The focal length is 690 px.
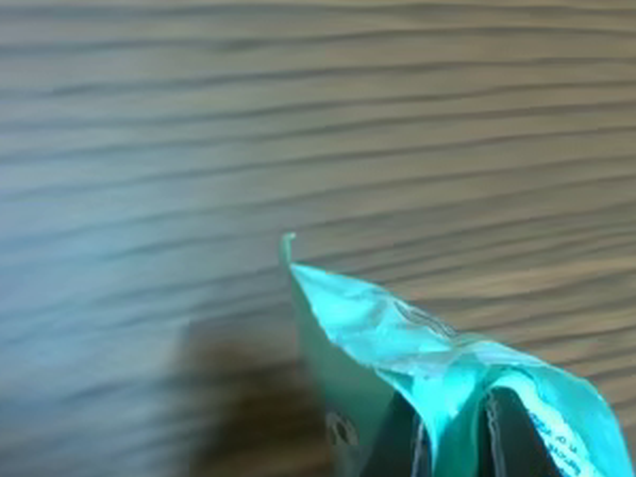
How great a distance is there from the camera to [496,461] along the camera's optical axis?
72 mm

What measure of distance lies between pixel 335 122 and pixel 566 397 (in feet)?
0.37

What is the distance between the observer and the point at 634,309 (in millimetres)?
214

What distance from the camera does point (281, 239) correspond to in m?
0.17

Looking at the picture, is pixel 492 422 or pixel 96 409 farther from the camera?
pixel 96 409

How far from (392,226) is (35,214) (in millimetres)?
83

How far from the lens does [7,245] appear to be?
5.95 inches

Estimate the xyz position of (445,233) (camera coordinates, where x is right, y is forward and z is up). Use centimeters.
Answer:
(3.6, 19.3, 0.1)

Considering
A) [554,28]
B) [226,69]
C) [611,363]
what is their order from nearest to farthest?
[226,69] < [611,363] < [554,28]

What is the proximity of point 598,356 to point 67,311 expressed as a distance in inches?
5.75

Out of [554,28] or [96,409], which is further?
[554,28]

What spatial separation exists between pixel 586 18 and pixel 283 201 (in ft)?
0.49

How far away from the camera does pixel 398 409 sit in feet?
0.29

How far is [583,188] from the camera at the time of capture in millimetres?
220

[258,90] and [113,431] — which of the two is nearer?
[113,431]

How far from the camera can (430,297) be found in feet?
0.61

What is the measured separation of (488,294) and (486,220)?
0.074 feet

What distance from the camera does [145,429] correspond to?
0.497 ft

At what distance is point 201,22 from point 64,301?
76 mm

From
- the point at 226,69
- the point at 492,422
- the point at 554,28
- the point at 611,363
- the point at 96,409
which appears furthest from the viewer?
the point at 554,28

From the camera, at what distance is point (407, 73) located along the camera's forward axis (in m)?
0.20

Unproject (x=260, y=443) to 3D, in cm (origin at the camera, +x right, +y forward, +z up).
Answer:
(-1.1, 15.9, -4.4)

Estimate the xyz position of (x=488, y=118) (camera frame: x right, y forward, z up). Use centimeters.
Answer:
(5.4, 21.1, 3.8)
